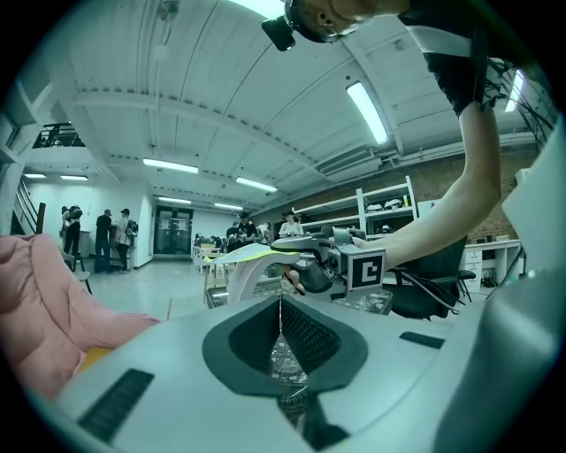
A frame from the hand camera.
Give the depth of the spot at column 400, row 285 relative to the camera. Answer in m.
1.05 metres
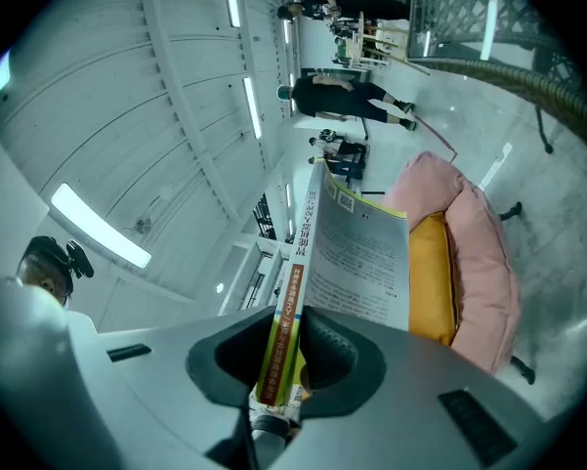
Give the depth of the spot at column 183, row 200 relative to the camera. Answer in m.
1.97 metres
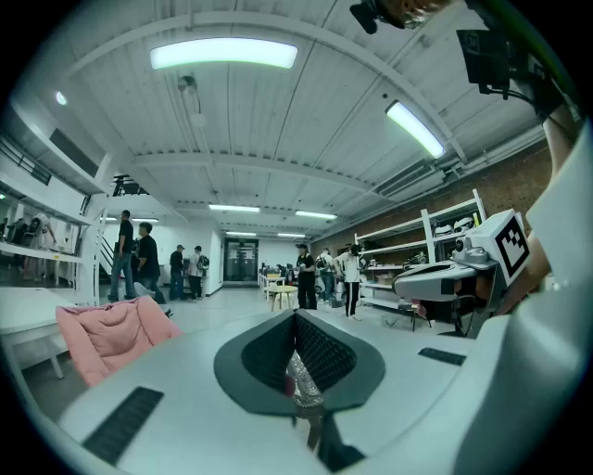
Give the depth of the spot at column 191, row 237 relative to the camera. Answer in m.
4.27 metres
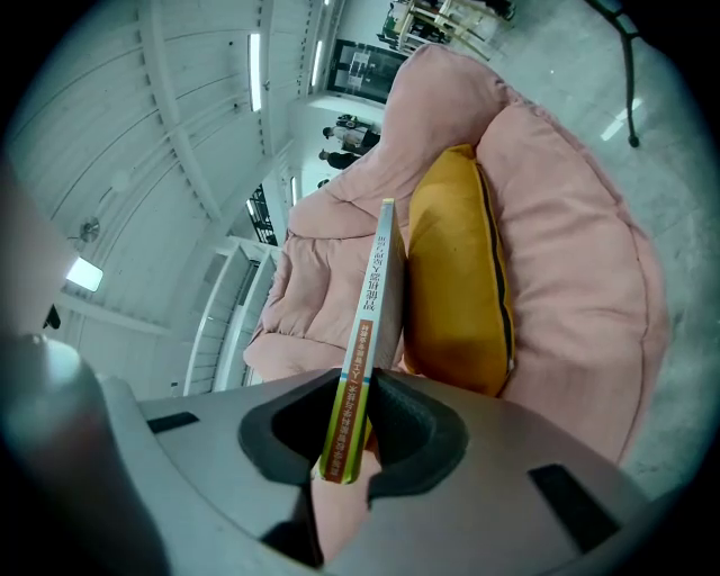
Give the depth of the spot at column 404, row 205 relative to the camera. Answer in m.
0.36 metres
